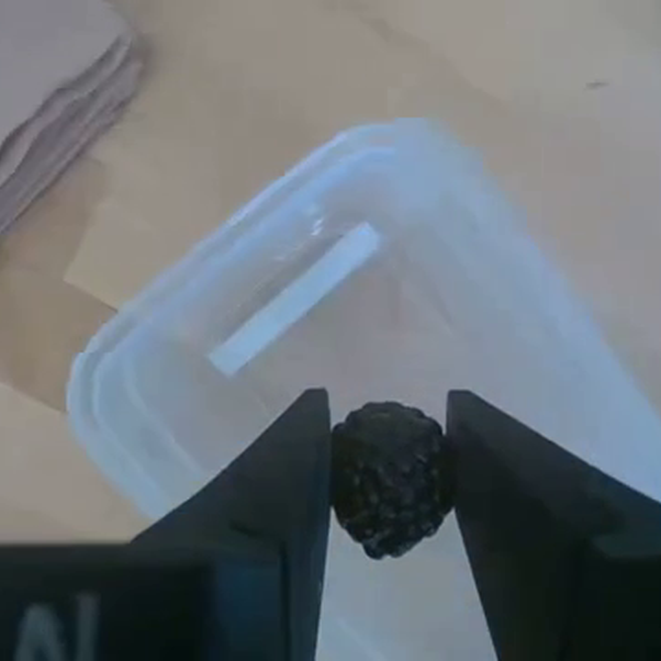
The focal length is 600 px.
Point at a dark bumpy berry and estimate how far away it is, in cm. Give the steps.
Location: (392, 448)
Edges: (392, 403), (392, 555)
Apparent size = 555 - 403 = 152 px
True size ≈ 2.5 cm
Depth = focal length * true size / apparent size = 600 * 2.5 / 152 = 9.9 cm
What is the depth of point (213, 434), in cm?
24.1
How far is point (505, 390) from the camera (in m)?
0.25
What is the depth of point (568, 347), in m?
0.25
